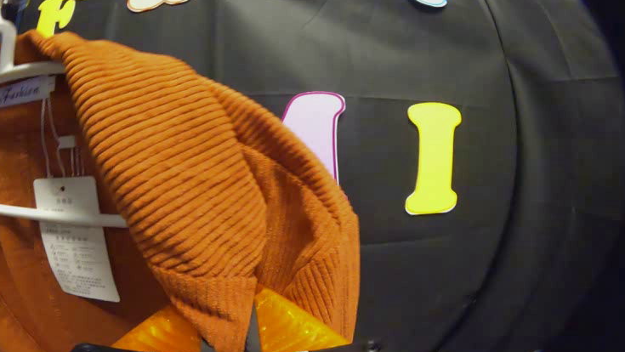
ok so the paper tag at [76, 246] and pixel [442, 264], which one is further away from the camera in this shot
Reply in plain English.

Pixel [442, 264], I'd say.

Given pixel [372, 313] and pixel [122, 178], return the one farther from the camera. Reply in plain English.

Pixel [372, 313] is farther.

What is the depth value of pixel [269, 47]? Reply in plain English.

Maybe 54.9 centimeters.

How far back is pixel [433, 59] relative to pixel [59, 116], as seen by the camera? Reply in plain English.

Approximately 51.5 centimeters.

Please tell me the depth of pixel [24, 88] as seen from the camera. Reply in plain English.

Close to 6.8 centimeters.

